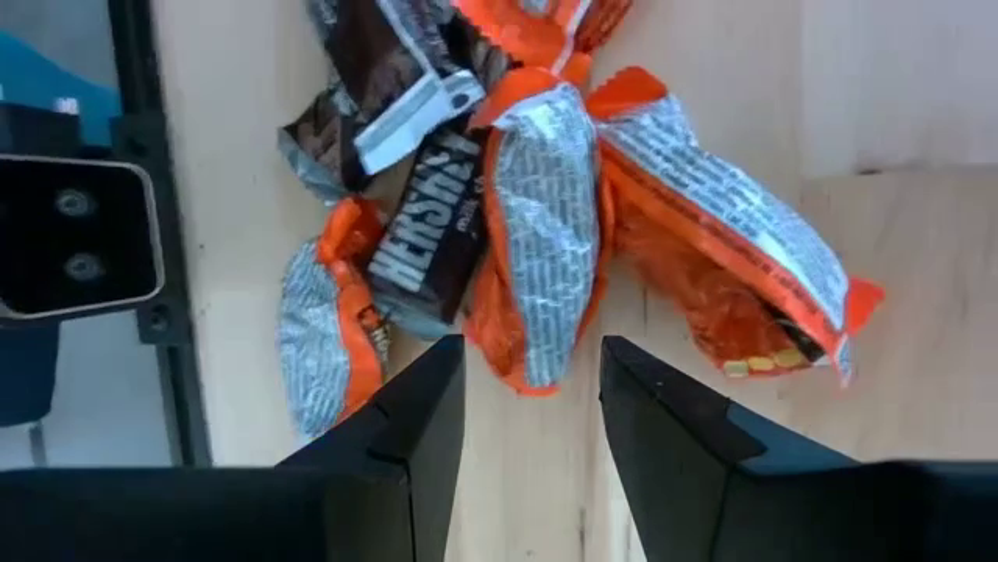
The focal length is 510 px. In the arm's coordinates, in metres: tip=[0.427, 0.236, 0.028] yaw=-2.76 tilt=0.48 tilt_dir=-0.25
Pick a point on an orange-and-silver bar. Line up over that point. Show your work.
Orange-and-silver bar: at (538, 252)
Spot straight below the gripper: (550, 359)
Gap right in the picture ≈ -0.002 m
Gap up in the picture ≈ 0.024 m
Picture right, in the arm's axes = (cos(yaw), sin(yaw)) = (cos(-2.76), sin(-2.76)) = (-0.928, -0.372)
Picture up, in the arm's axes = (-sin(yaw), cos(yaw)) = (0.372, -0.928)
Move = gap right · picture right + gap up · picture up = -0.002 · (-0.928, -0.372) + 0.024 · (0.372, -0.928) = (0.011, -0.022) m
Target = tip + move = (0.427, 0.236) + (0.011, -0.022) = (0.438, 0.214) m
Distance to move = √(0.011² + (-0.022)²) = 0.025 m
Already lined up (within 0.02 m)? 0.025 ≥ 0.02, so no
